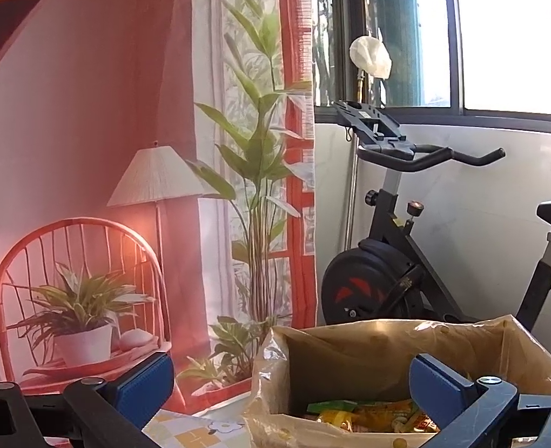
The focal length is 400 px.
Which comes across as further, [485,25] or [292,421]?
[485,25]

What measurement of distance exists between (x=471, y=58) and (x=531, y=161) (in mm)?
522

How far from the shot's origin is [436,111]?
1495 millimetres

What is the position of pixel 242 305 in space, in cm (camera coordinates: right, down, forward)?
(-9.0, 22.2, 109.0)

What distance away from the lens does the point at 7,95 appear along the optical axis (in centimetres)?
63.7

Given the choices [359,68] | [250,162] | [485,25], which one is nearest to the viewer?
[250,162]

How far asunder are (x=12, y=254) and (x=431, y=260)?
1.400 m

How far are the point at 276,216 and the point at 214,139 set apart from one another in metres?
0.287

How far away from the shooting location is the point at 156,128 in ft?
2.804

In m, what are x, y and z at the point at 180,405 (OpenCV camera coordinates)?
(-0.261, 0.480, 0.989)

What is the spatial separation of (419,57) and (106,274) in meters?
1.500

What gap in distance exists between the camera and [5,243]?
67.8cm

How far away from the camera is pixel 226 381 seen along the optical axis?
107.7 centimetres

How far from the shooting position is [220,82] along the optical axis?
0.941 m

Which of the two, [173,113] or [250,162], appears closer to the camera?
[173,113]

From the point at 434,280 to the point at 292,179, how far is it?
53.7cm

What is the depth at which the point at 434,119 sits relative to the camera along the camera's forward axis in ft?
4.880

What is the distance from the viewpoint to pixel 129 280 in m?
0.866

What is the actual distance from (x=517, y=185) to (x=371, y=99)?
80.7cm

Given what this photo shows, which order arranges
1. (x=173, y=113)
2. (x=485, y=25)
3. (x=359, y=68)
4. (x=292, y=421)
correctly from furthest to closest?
(x=359, y=68)
(x=485, y=25)
(x=173, y=113)
(x=292, y=421)

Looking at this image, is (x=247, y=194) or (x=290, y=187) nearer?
(x=247, y=194)

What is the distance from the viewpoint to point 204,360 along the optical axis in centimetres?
102.7

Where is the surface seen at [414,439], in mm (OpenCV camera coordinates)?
(101, 155, 253)
